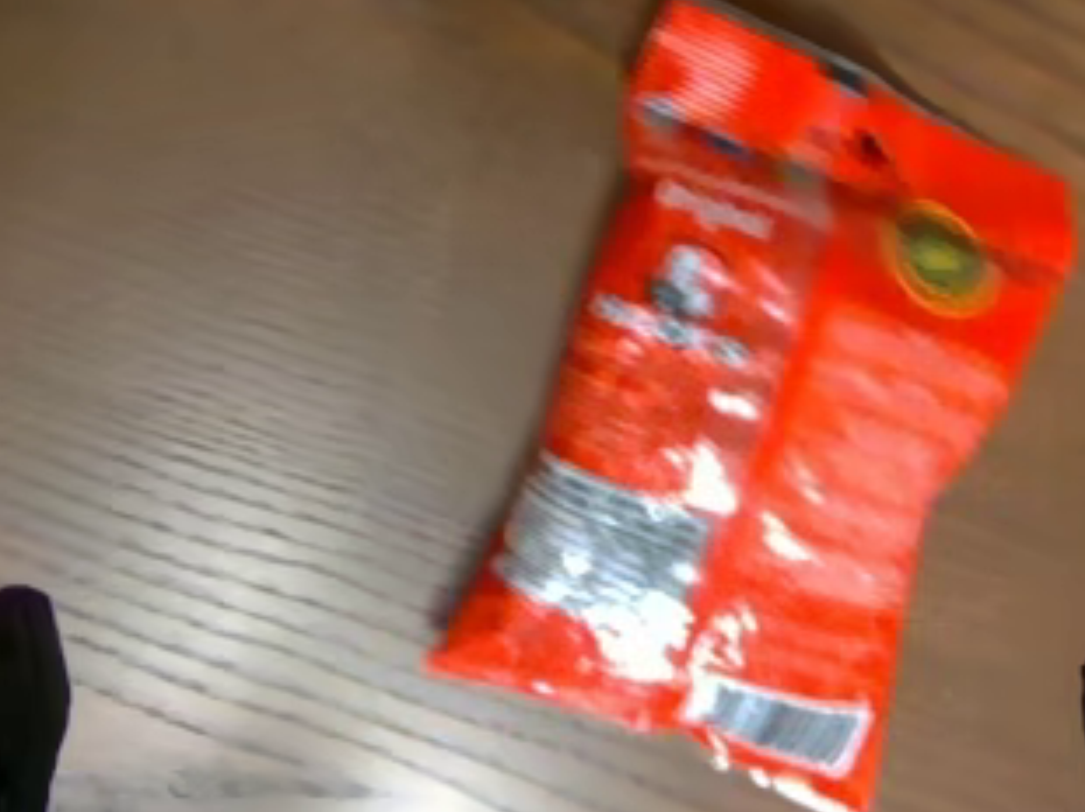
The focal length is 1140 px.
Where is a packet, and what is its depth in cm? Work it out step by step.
Position in the image: (834, 250)
Opposite edges: (643, 729), (884, 86)
Apparent size = sqrt((884 - 643)**2 + (729 - 86)**2) = 687 px
Real size ~ 15.7 cm
Depth = focal length * real size / apparent size = 1140 * 15.7 / 687 = 26.1 cm
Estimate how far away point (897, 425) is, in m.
0.25
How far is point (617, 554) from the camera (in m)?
0.25
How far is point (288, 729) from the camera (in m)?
0.28
